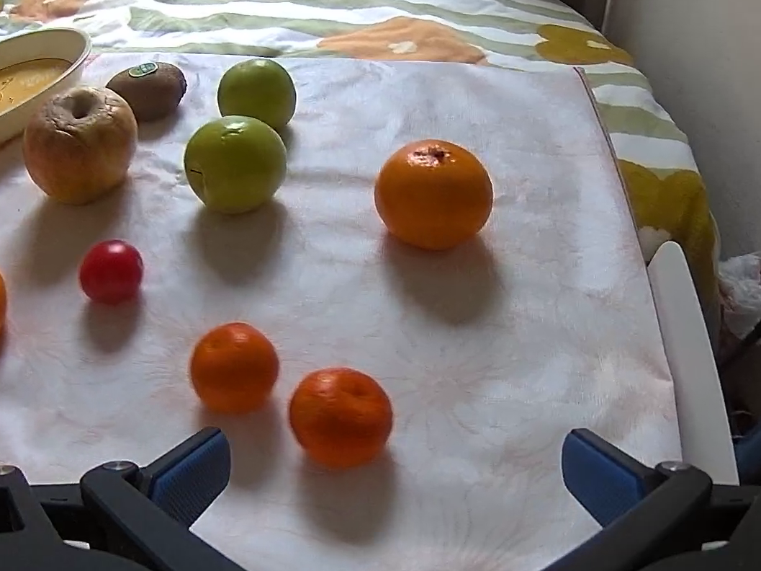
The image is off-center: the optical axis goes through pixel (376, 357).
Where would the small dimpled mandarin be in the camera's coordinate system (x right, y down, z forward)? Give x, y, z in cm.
(-1.7, 3.8, 18.5)
